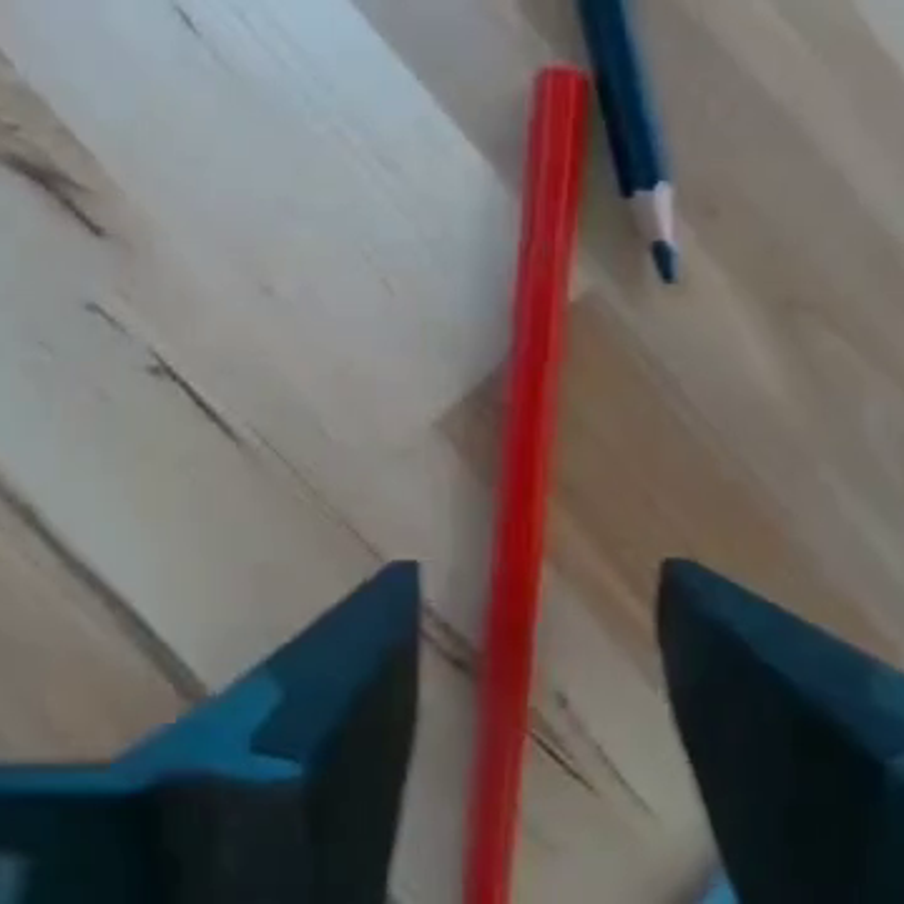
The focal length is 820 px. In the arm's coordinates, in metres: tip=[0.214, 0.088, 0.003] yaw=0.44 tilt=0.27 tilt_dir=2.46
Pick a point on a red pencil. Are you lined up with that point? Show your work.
Red pencil: at (521, 478)
Going straight down, the gripper lands at: (554, 571)
Offset right in the image: about -0.005 m
Offset up in the image: about 0.013 m
Image right, in the arm's axes = (cos(yaw), sin(yaw)) = (cos(0.44), sin(0.44)) = (0.905, 0.426)
Image up, in the arm's axes = (-sin(yaw), cos(yaw)) = (-0.426, 0.905)
Move = offset right * image right + offset up * image up = -0.005 * (0.905, 0.426) + 0.013 * (-0.426, 0.905) = (-0.010, 0.010) m
New position = tip + move = (0.214, 0.088) + (-0.010, 0.010) = (0.204, 0.098) m
Distance to move = sqrt((-0.010)^2 + 0.010^2) = 0.014 m
Lined up (within 0.02 m)? 0.014 < 0.02, so yes
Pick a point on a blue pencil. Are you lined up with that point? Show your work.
Blue pencil: at (626, 114)
Going straight down, the gripper lands at: (554, 571)
Offset right in the image: about 0.009 m
Offset up in the image: about 0.064 m
Image right, in the arm's axes = (cos(yaw), sin(yaw)) = (cos(0.44), sin(0.44)) = (0.905, 0.426)
Image up, in the arm's axes = (-sin(yaw), cos(yaw)) = (-0.426, 0.905)
Move = offset right * image right + offset up * image up = 0.009 * (0.905, 0.426) + 0.064 * (-0.426, 0.905) = (-0.019, 0.062) m
New position = tip + move = (0.214, 0.088) + (-0.019, 0.062) = (0.195, 0.150) m
Distance to move = sqrt((-0.019)^2 + 0.062^2) = 0.065 m
Lined up (within 0.02 m)? 0.065 >= 0.02, so no
